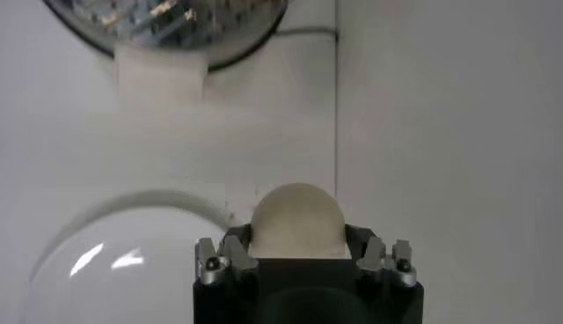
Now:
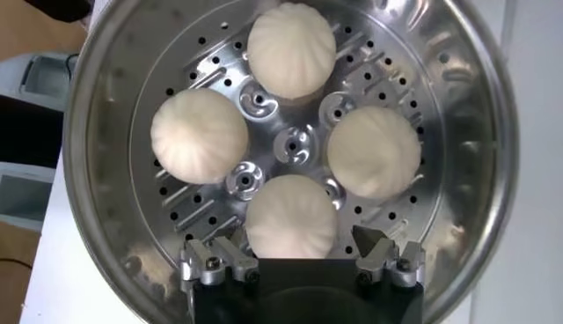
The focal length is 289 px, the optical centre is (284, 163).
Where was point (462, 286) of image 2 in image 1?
out of view
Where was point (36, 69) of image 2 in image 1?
out of view
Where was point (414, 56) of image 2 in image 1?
out of view
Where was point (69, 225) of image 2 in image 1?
out of view
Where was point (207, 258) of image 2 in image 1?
on the gripper
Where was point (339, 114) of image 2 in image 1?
out of view
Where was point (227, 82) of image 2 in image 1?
out of view
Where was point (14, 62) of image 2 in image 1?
out of view
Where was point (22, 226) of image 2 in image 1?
out of view
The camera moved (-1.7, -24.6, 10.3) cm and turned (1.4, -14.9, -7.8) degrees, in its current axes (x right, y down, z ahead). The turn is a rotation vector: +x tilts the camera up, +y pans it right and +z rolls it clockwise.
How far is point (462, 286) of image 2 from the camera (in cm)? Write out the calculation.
Match in image 1: out of view, so can't triangulate
Estimated depth: about 18.2 cm
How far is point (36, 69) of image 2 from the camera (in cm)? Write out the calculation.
Match in image 1: out of view, so can't triangulate
Estimated depth: about 92.4 cm
